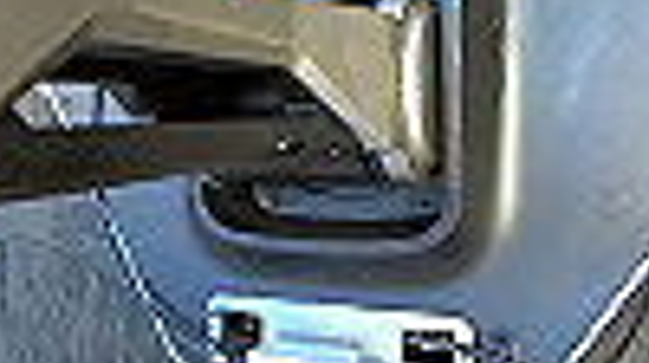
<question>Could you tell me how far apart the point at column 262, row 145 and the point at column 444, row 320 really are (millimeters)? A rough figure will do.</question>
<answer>215</answer>
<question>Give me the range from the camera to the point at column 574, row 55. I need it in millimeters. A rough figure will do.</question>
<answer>363</answer>
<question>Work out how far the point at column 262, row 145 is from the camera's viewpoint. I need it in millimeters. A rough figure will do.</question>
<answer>261</answer>
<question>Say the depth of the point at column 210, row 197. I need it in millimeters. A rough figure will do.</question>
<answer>466</answer>
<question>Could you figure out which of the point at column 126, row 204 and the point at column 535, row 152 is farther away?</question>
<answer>point at column 126, row 204</answer>
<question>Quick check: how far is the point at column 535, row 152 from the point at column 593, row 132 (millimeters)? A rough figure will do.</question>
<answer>37</answer>
